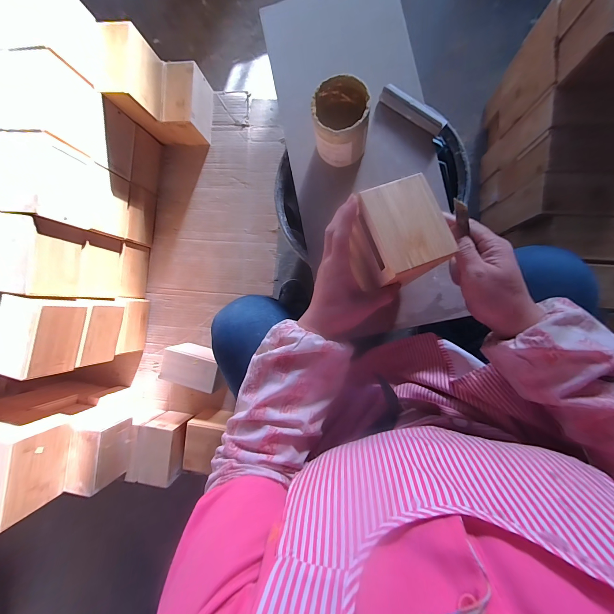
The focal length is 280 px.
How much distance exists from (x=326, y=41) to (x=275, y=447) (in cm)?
63.6

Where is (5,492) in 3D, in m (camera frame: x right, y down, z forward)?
(-0.540, 0.332, 0.499)

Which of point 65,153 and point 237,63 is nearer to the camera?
point 65,153

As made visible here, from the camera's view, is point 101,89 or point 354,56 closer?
point 354,56

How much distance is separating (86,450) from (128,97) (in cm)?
78.0

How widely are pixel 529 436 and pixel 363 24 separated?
676mm

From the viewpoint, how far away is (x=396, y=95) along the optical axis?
0.45 metres

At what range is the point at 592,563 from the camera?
158mm

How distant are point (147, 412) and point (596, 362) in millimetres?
915

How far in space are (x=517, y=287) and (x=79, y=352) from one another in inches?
31.30

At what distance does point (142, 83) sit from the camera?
627 millimetres

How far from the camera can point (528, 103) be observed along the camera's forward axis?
0.58 meters

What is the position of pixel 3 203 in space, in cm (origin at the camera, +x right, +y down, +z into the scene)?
(-56.2, -19.2, 51.5)

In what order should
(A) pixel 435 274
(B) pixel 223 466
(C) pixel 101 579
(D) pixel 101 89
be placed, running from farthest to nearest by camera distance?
(C) pixel 101 579, (D) pixel 101 89, (A) pixel 435 274, (B) pixel 223 466

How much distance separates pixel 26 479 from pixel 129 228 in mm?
566

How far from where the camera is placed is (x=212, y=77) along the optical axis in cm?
92.0

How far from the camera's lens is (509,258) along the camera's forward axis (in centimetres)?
29.8

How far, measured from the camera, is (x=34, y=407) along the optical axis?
629mm

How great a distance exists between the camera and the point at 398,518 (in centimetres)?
19.4

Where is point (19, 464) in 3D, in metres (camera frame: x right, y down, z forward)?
(-0.528, 0.290, 0.512)

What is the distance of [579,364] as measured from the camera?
26.9cm

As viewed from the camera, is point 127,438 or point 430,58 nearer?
point 127,438

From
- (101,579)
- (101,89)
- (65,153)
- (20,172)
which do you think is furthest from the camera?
(101,579)
